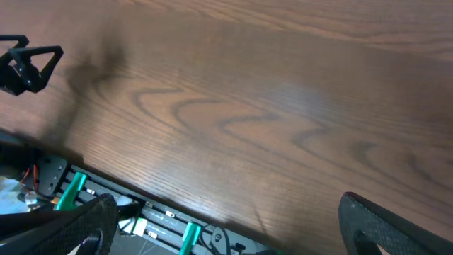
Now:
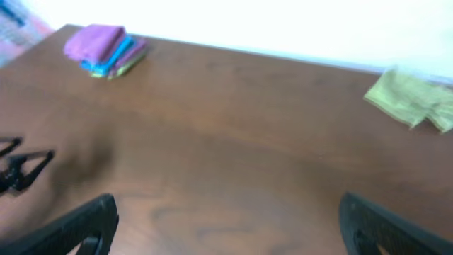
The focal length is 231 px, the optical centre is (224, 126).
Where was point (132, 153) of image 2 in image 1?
[144, 49]
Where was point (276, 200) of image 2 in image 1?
[303, 88]
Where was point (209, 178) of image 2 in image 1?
[229, 69]
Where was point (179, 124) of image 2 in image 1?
[191, 12]
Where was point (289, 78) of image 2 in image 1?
out of view
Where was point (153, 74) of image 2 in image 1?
out of view
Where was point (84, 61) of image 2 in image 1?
out of view
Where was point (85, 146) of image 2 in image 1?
[95, 46]
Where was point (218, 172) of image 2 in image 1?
[238, 62]
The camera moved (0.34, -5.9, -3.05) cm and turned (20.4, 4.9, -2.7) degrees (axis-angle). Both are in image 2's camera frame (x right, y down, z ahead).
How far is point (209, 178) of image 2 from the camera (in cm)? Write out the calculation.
In image 1: (229, 69)
Lens distortion: small
Corrected for the turn = (229, 69) rotated by (-20.4, -4.9, 2.7) degrees = (210, 152)
Disparity in y = 152 - 178 = -26 px
Pixels from centre = 152 - 126 = 26 px
Depth = (focal length · move down - pixels from centre · move ahead) / disparity = (231 · (-5.9) - 26 · (-3.05)) / (-26) = (-1362.9 - (-79.3)) / (-26) = -1283.6 / (-26) = 49.4 cm
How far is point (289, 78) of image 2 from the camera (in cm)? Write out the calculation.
In image 1: out of view, so can't triangulate
Estimated depth ≈ 65.2 cm
